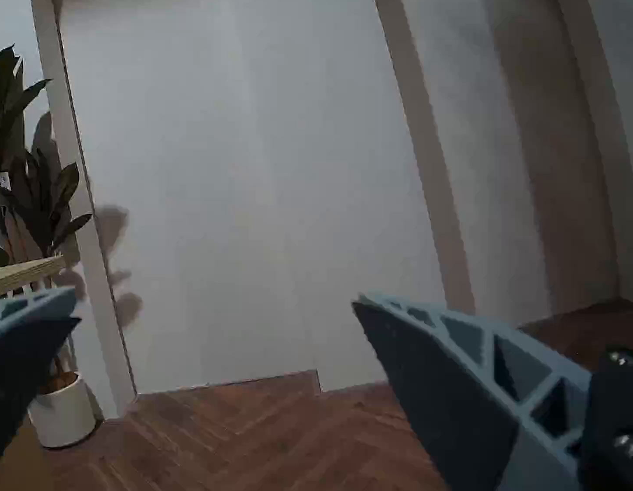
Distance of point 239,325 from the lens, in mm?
Around 1768 millimetres.
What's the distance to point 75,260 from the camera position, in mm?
I'd say 1513 millimetres.
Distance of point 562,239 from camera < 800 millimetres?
No.
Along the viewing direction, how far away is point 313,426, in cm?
Close to 141.7 centimetres.
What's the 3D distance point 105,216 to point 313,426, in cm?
That's roughly 113.9 centimetres.
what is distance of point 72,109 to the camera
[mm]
Its depth is about 1598 millimetres.
